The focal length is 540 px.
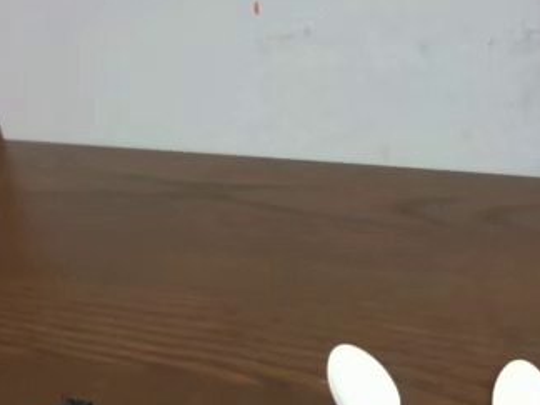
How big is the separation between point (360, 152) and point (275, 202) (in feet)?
0.418

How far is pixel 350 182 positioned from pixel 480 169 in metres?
0.145

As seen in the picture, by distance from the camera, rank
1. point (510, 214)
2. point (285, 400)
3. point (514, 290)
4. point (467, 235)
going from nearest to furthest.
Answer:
point (285, 400) < point (514, 290) < point (467, 235) < point (510, 214)

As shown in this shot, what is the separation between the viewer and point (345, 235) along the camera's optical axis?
48.1 centimetres

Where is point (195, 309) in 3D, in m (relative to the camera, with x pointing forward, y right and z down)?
(0.404, -0.053, 0.079)

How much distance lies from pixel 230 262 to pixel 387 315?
0.143 meters

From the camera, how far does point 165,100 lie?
2.154ft

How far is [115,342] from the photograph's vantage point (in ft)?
1.237

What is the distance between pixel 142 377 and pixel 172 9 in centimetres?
40.6

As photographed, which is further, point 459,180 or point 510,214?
point 459,180

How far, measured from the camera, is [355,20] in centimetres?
54.6

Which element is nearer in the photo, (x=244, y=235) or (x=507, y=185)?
(x=244, y=235)

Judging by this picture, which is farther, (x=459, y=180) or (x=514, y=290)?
(x=459, y=180)

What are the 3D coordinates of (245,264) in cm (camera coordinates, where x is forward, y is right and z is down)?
(45.3, -1.9, 5.1)

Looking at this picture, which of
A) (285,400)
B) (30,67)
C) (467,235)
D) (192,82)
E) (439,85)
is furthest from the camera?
(30,67)

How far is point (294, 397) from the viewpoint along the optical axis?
1.044 ft

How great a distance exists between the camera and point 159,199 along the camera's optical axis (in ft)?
1.870

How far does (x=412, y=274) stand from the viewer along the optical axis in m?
0.422

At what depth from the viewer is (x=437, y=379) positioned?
319 millimetres

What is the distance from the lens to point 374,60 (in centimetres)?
55.8

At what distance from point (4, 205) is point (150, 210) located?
150 millimetres

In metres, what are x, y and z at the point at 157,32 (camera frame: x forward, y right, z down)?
(0.621, -0.118, -0.183)

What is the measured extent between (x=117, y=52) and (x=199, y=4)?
0.387 feet
